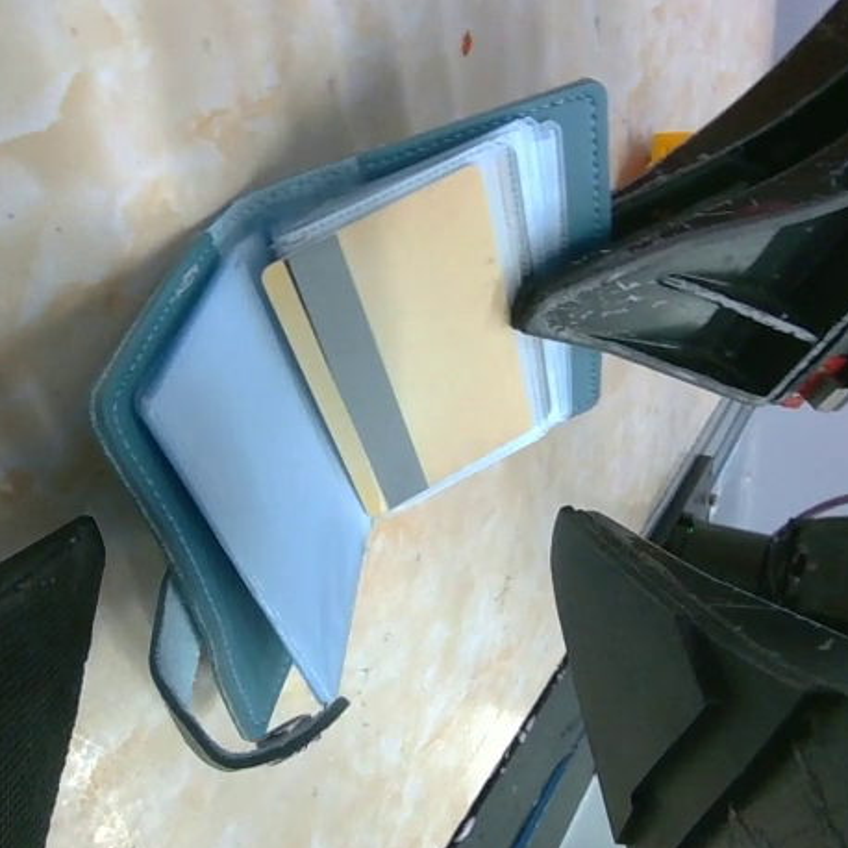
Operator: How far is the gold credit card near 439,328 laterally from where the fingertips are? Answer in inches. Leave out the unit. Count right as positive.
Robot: 1.0
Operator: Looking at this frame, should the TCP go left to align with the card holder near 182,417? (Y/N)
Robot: Y
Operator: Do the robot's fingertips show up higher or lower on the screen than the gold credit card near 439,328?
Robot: lower
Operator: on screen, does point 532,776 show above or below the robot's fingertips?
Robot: below
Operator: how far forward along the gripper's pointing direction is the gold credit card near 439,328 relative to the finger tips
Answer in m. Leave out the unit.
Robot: 0.064
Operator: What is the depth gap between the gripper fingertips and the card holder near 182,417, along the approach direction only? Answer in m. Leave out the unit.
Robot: 0.011
